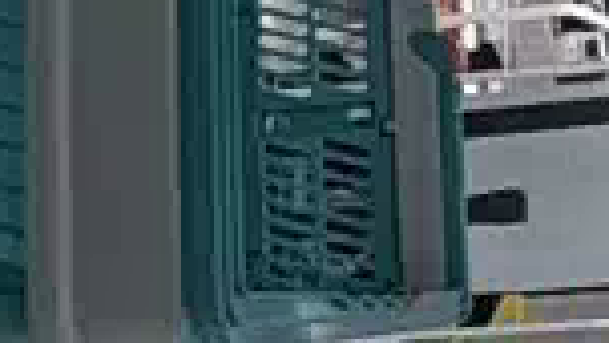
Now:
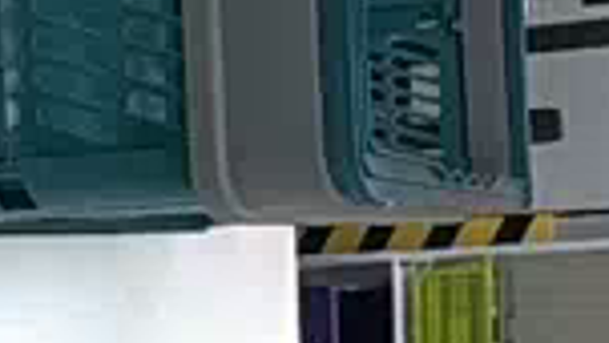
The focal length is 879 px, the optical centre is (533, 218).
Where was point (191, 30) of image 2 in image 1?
[35, 162]
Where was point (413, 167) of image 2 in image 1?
[300, 304]
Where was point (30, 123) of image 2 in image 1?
out of view
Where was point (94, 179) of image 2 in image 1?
out of view
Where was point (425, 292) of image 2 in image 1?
out of view
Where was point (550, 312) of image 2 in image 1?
out of view
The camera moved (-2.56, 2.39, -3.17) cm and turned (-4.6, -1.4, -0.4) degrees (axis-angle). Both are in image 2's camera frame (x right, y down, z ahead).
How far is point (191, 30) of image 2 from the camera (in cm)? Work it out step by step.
In image 1: (35, 162)
Lens distortion: small
Corrected for the turn = (35, 162) rotated by (4.6, 1.4, 0.4) degrees = (60, 88)
Disparity in x = 60 − 191 = -131 px
Pixels from centre = 60 − 533 = -473 px
Depth = (focal length × move right − pixels from centre × move ahead) / disparity = (879 × (-2.56) − (-473) × (-3.17)) / (-131) = (-2250.24 − 1499.41) / (-131) = -3749.65 / (-131) = 28.6 cm
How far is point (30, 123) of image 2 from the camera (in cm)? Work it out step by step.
In image 1: out of view, so can't triangulate
Depth by eye ≈ 30.8 cm
